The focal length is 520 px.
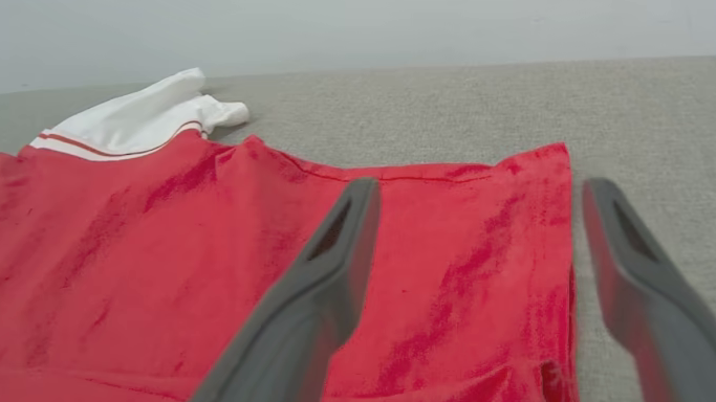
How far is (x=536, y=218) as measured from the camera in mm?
244

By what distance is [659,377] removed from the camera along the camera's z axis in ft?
0.209

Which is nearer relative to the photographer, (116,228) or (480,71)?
(116,228)

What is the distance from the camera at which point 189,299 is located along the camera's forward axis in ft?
0.888

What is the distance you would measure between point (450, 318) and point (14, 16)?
0.817 m

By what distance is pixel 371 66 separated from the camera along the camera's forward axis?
64.5 centimetres

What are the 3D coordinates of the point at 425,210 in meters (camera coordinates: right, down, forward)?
(0.035, 0.005, 0.273)

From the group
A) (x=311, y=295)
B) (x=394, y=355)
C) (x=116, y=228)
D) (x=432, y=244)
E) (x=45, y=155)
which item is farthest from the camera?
(x=45, y=155)

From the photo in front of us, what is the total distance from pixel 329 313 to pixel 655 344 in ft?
0.159

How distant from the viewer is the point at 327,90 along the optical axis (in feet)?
1.460

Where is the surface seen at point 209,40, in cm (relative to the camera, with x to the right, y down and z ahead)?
(-18.7, -20.8, 69.9)

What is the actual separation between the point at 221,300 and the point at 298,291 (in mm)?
192

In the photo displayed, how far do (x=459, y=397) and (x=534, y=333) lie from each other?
0.040 m

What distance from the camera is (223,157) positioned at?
13.36 inches

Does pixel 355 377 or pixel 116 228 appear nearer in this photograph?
pixel 355 377

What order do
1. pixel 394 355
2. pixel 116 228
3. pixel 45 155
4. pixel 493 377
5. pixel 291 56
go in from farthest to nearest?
pixel 291 56
pixel 45 155
pixel 116 228
pixel 394 355
pixel 493 377

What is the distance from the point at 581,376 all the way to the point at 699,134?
0.183 m

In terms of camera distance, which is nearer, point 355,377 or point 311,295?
point 311,295

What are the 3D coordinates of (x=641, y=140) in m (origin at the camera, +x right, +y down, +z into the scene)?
(0.170, -0.036, 0.283)

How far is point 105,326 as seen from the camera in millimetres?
273

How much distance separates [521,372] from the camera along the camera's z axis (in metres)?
0.179

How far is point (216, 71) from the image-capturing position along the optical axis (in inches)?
28.47

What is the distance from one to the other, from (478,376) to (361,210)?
121 millimetres
